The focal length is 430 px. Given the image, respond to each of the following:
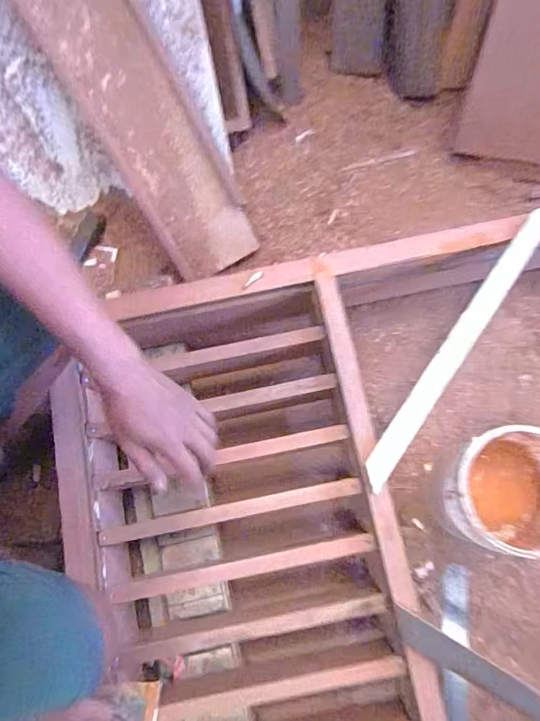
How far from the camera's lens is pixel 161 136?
843 mm

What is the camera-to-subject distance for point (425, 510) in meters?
0.78

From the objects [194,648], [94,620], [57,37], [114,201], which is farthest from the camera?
[114,201]

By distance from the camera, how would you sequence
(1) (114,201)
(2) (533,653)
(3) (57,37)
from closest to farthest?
(2) (533,653)
(3) (57,37)
(1) (114,201)

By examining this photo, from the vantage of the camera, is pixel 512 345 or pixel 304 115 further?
pixel 304 115

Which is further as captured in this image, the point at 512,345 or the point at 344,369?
the point at 512,345

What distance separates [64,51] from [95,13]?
3.44 inches

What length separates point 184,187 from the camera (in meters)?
0.87

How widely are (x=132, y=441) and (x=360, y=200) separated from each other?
770mm

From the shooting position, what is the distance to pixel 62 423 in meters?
0.63

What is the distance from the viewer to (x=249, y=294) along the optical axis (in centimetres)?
72.3

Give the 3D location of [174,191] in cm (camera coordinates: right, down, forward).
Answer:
(-18.2, -31.8, 87.4)

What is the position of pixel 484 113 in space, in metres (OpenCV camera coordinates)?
(0.510, -0.577, 1.078)

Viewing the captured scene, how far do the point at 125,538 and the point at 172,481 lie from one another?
121 millimetres

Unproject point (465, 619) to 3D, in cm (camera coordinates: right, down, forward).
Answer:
(34.5, 46.0, 72.1)

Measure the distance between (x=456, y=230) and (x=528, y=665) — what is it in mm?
747

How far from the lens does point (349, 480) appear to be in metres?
0.63

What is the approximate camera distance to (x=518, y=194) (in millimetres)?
977

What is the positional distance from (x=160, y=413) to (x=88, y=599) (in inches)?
7.51

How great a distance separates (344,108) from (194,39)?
359 millimetres

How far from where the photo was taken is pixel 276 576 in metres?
0.75

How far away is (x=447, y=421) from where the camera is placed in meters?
0.83

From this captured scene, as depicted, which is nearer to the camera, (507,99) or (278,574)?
(278,574)
